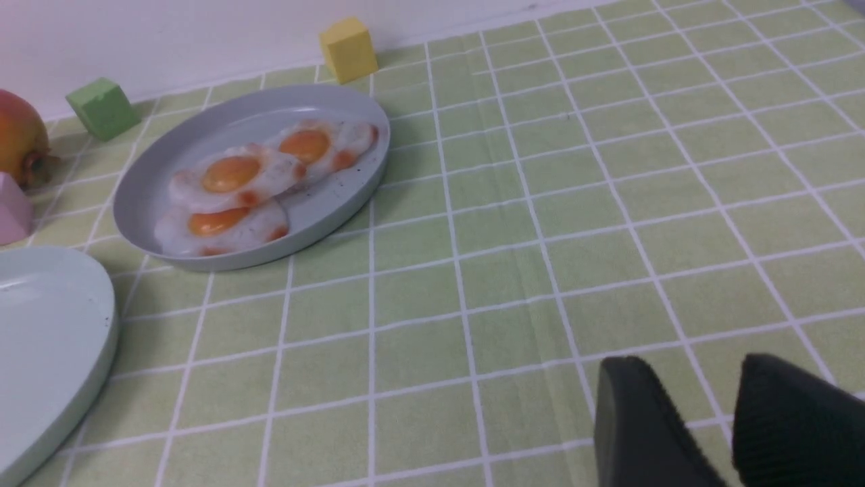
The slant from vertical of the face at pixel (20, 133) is 5 deg.
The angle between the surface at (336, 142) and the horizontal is 6 deg.
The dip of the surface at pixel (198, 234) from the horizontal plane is 3 deg.
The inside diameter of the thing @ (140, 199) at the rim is 17.7 cm.
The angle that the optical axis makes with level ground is 42 deg.
